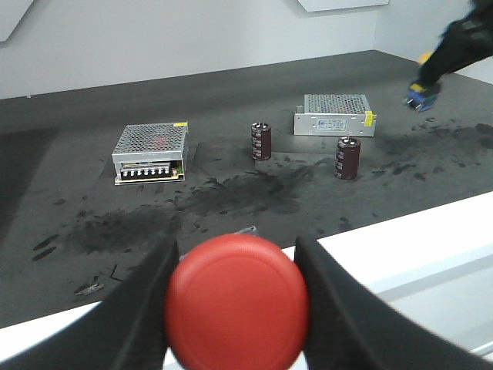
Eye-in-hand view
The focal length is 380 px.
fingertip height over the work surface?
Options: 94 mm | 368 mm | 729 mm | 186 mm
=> 186 mm
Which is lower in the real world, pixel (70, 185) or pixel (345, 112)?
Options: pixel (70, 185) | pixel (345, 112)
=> pixel (70, 185)
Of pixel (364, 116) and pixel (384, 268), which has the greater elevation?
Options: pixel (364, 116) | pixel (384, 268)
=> pixel (364, 116)
